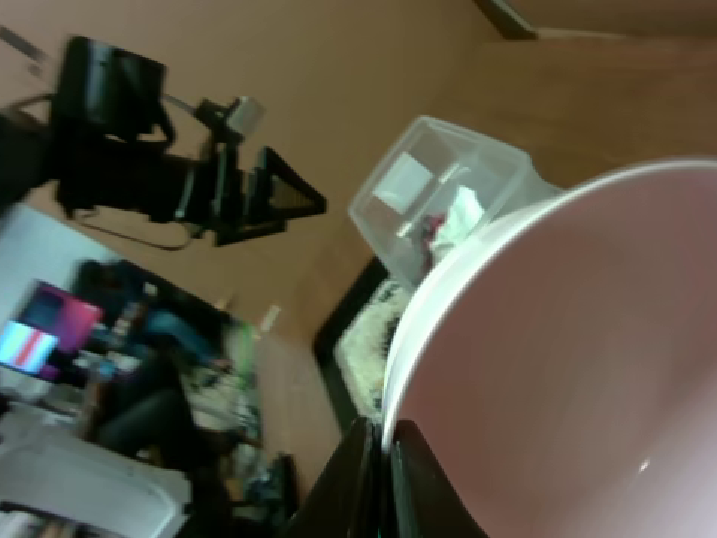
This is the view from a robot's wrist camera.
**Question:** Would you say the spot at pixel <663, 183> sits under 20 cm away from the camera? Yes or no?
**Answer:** Yes.

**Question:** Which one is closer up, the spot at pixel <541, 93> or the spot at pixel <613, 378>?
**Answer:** The spot at pixel <613, 378>.

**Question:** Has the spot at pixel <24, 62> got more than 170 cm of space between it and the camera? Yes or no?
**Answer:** No.

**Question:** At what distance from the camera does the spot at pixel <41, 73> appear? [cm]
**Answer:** 81.6 cm.

